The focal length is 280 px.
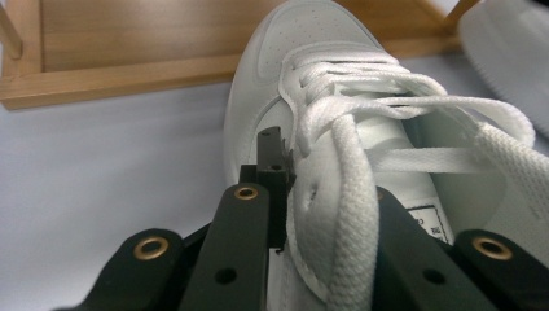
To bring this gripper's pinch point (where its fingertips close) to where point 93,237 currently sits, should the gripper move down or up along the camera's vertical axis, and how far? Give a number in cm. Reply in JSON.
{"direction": "down", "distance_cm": 3.4}

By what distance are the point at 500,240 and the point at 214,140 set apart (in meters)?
0.16

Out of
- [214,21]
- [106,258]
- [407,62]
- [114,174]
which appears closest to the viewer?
[106,258]

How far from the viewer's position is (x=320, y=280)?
73mm

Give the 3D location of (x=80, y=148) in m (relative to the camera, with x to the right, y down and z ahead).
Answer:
(-0.116, -0.004, 0.167)

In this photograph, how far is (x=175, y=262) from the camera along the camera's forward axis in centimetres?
5.6

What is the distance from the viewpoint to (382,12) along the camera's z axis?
0.34 meters

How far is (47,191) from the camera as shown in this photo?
15.0 cm

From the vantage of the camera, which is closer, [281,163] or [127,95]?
[281,163]

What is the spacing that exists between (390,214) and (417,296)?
24 mm

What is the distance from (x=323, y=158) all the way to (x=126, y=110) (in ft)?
0.52

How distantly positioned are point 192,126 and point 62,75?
88 millimetres

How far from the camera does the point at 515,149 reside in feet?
0.27

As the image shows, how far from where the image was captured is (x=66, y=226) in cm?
14.3

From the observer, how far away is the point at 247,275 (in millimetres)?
51

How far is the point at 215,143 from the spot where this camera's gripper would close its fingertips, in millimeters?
93

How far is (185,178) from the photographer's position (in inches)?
6.76

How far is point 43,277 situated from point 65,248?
0.047 feet

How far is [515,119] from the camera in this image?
9.4cm

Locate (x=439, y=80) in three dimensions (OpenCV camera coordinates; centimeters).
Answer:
(17.4, -7.9, 29.4)

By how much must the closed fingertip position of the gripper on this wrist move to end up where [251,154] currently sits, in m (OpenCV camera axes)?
(-0.020, -0.008, 0.013)

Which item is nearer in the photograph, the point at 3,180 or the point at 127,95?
the point at 3,180

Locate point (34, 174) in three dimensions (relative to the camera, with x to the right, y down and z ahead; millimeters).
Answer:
(-132, 10, 153)

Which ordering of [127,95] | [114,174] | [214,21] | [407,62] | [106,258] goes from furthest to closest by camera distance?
[407,62]
[214,21]
[127,95]
[114,174]
[106,258]

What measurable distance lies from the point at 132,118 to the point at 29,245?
0.09 metres

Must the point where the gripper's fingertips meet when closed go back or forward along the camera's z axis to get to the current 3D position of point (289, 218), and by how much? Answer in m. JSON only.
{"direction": "back", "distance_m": 0.027}

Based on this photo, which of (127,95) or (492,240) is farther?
(127,95)
